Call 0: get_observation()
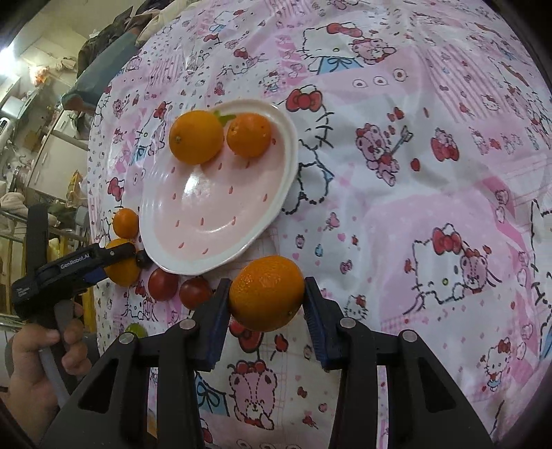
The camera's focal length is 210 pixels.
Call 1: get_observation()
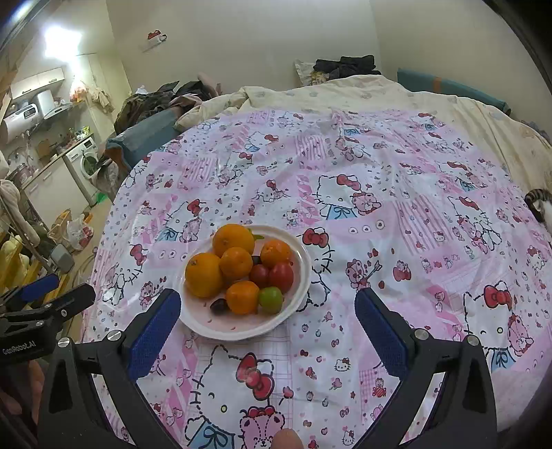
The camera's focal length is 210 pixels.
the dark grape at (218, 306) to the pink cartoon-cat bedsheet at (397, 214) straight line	30 cm
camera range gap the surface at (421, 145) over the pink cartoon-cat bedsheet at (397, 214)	16 cm
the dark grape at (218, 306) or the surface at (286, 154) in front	The dark grape at (218, 306)
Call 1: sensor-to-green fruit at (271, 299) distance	24 cm
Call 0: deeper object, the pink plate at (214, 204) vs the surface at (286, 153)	The pink plate at (214, 204)
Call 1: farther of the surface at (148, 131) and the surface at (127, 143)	The surface at (148, 131)
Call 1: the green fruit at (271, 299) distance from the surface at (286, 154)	39 cm
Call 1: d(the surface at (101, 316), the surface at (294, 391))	32 cm
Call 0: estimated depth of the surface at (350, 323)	7 cm
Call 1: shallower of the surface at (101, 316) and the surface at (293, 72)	The surface at (101, 316)
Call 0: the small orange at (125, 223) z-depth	24 cm
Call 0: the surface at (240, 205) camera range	20 cm
